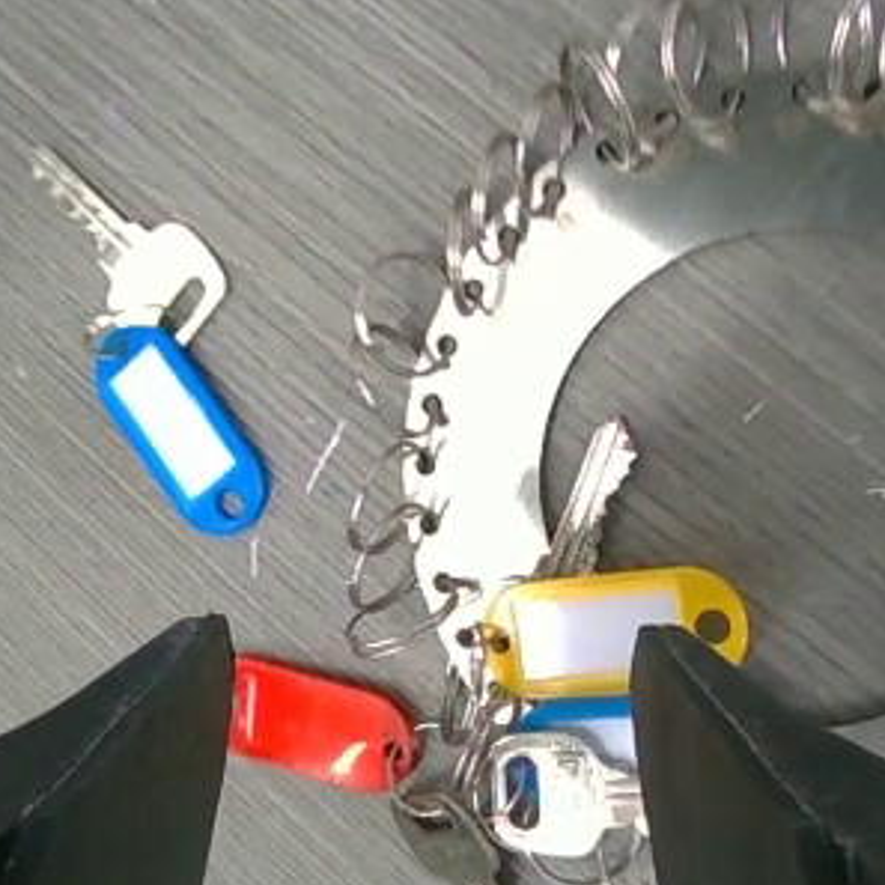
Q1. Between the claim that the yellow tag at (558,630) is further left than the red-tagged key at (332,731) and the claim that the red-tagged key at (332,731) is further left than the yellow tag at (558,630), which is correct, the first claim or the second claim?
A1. the second claim

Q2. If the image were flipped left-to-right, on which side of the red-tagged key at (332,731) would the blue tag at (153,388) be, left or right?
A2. right

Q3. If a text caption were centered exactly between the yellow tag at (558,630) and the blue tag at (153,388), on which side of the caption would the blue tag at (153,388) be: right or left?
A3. left

